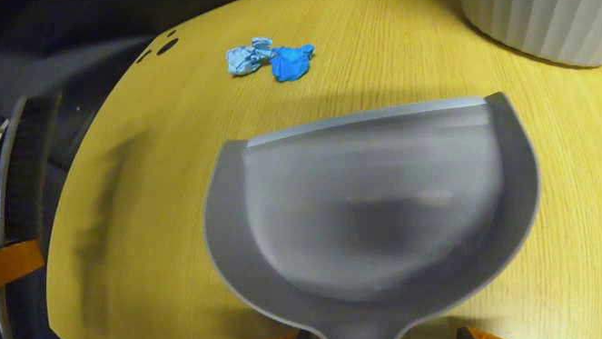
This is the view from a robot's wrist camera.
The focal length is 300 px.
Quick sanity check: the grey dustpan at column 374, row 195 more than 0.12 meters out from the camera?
yes
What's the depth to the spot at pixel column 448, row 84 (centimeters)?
19.8 centimeters
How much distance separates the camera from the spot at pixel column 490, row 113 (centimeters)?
15.8 centimeters
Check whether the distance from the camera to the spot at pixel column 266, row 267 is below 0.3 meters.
yes
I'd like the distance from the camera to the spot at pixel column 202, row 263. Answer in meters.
0.205 meters
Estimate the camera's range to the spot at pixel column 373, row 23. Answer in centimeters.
27.5 centimeters
